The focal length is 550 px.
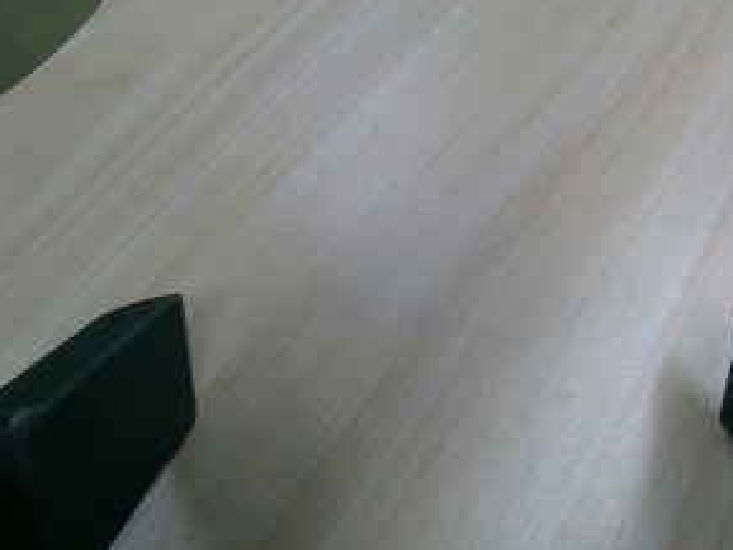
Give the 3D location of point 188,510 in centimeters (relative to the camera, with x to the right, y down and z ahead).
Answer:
(-2.9, 3.9, 9.2)

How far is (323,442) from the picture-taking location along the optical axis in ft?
0.313

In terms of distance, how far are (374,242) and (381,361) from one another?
25 mm

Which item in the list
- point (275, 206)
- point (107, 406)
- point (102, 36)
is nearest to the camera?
point (107, 406)

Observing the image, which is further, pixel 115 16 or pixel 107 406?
pixel 115 16

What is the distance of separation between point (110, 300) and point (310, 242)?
0.131 ft

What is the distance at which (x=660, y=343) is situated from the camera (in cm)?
9.9

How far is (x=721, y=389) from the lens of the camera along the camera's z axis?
0.094 m

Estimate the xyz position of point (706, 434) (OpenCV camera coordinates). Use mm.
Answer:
(59, 28, 91)

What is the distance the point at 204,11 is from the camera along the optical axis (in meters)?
0.147

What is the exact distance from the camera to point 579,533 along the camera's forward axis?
0.281 ft

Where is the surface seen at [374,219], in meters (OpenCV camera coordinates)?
(0.002, -0.012, 0.115)

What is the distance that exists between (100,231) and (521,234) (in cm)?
8.7

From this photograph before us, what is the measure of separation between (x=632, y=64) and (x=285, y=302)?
10.2 centimetres

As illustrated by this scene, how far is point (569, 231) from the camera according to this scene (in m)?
0.111

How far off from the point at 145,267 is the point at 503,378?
0.240ft

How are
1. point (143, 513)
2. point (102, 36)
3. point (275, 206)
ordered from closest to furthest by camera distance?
point (143, 513) < point (275, 206) < point (102, 36)

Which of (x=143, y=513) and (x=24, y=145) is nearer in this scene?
(x=143, y=513)

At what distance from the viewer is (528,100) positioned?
12.7 cm

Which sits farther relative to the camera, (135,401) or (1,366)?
(1,366)

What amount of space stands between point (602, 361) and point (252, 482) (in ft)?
0.214

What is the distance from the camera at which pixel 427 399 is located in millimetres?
97

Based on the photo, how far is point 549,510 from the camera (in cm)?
8.8
